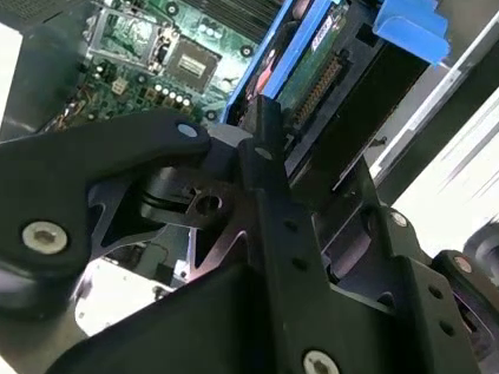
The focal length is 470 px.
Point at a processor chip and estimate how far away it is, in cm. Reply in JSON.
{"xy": [191, 64], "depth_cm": 43.2}
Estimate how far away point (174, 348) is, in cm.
6.5
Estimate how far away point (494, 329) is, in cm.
10.3
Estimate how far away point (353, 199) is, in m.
0.134
